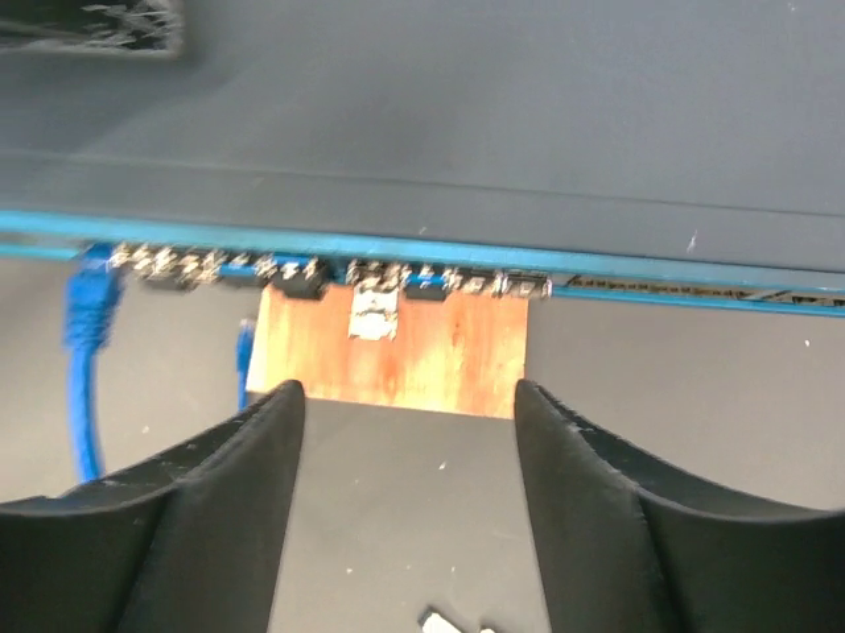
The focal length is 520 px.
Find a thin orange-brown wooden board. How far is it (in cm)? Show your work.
Position in the image: (453, 359)
Edges: (256, 334), (523, 359)
Size in pixels = sqrt((523 - 256)^2 + (359 - 334)^2) = 268 px
Physical size: about 22.1 cm
Distance = focal length * physical size / size in pixels = 520 * 22.1 / 268 = 42.9 cm
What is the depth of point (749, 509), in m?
0.07
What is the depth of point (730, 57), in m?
0.15
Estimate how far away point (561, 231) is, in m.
0.14
